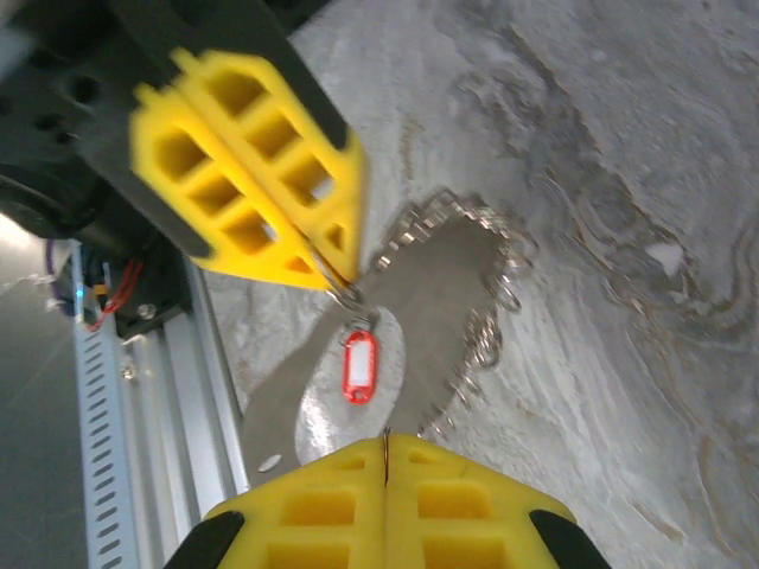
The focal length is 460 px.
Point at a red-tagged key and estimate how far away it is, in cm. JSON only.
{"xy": [359, 365], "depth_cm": 30.7}
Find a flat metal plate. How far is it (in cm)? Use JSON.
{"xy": [445, 277], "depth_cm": 31.9}
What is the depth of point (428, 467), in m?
0.076
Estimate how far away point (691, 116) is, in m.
0.310
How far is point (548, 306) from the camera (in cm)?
28.8
